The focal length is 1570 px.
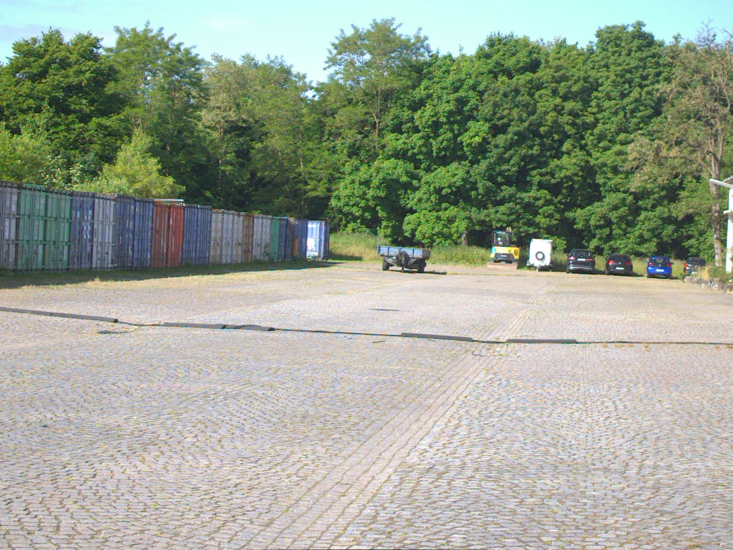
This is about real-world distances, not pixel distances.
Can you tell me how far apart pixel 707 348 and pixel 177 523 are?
18722 mm

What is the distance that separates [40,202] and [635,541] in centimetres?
3745

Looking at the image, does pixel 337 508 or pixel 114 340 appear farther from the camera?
pixel 114 340

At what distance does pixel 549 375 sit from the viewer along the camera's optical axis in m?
19.6

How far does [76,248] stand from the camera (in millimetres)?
47705

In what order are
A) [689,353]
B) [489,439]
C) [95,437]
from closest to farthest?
[95,437] → [489,439] → [689,353]

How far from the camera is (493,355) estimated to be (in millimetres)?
24295

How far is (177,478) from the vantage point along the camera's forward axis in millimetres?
9647

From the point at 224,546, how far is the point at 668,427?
710 centimetres

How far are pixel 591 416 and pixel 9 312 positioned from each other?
14.7 m

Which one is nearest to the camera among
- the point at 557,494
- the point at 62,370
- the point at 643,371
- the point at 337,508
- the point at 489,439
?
the point at 337,508

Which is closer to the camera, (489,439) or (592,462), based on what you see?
(592,462)

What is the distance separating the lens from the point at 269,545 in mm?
7898

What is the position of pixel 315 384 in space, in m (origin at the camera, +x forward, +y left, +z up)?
(16.67, 0.54, -1.15)

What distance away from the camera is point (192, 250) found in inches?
2453

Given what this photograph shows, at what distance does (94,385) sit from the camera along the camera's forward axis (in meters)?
15.0

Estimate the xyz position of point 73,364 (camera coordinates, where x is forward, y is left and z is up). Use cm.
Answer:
(1733, 324, -98)

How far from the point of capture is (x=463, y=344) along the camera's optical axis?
25476mm

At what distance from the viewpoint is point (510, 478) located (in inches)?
414

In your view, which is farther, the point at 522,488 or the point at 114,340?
the point at 114,340

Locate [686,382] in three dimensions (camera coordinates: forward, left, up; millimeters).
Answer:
(18997, -3865, -1290)

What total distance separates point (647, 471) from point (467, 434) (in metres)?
2.34

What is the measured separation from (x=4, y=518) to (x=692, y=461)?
18.4 ft
